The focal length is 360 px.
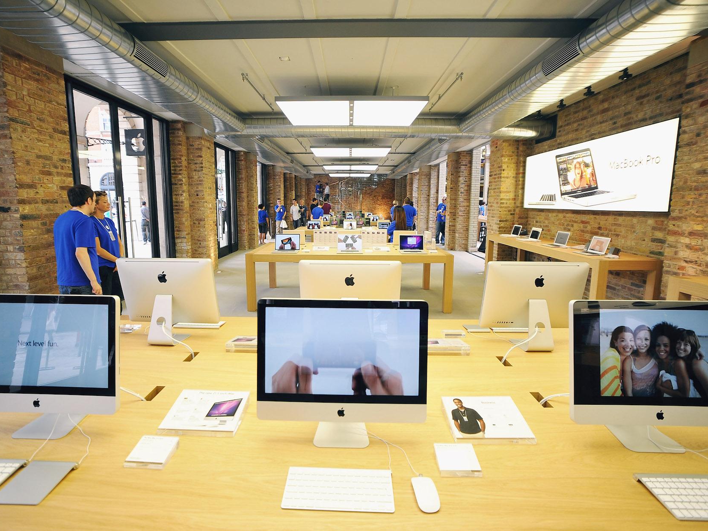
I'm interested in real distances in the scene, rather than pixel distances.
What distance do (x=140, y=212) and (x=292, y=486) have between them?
23.7ft

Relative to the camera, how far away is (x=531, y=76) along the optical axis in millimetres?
4098

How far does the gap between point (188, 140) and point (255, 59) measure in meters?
3.99

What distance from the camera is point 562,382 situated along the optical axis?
1858mm

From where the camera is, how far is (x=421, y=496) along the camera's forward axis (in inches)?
43.0

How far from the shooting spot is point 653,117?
4.73m

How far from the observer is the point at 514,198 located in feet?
26.4

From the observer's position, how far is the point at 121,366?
1.91 m

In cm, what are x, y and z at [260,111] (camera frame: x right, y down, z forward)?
(-186, -304, 697)

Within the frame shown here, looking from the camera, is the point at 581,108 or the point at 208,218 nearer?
the point at 581,108

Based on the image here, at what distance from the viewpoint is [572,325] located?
1.32 metres

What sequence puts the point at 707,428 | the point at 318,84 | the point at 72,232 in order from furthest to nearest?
the point at 318,84
the point at 72,232
the point at 707,428

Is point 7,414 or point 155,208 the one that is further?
point 155,208

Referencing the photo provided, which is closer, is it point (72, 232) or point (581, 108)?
point (72, 232)

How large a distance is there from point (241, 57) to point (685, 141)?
199 inches

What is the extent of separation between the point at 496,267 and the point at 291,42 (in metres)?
3.45

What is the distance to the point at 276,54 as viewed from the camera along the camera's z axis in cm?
427

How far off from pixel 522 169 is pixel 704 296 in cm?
523

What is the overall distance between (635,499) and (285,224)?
854 centimetres

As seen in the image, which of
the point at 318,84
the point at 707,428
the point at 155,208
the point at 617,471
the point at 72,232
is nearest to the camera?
the point at 617,471

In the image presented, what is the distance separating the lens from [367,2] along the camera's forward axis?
10.5 feet

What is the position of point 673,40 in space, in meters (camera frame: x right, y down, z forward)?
(2.59, -1.83, 3.05)

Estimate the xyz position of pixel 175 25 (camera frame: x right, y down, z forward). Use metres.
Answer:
(-1.77, -2.37, 3.45)
